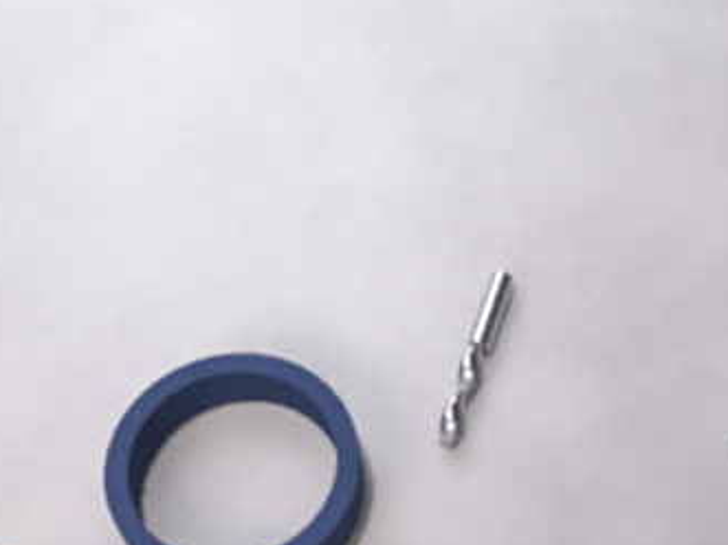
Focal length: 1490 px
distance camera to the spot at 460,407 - 57.3 centimetres
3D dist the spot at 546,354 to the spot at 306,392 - 9.8 centimetres
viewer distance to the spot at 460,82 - 66.7 centimetres
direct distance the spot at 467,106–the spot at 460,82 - 1.4 centimetres
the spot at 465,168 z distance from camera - 64.2 centimetres
